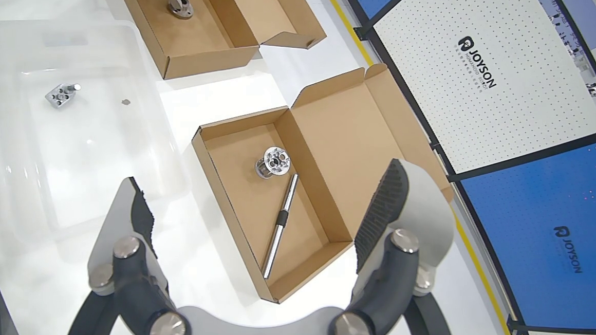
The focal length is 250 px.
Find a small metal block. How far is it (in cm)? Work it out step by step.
Location: (62, 93)
Endpoints: (50, 103), (75, 84)
Span in the image = sqrt((75 - 50)^2 + (103 - 84)^2) = 31 px
Physical span ≈ 4.6 cm
Distance from the camera = focal length * physical span / span in the image = 250 * 4.6 / 31 = 37.1 cm
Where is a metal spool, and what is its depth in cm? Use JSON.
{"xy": [275, 161], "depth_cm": 47.5}
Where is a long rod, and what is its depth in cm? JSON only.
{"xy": [282, 223], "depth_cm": 47.4}
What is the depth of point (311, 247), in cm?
50.3
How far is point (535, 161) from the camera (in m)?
1.44
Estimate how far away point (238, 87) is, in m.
0.55
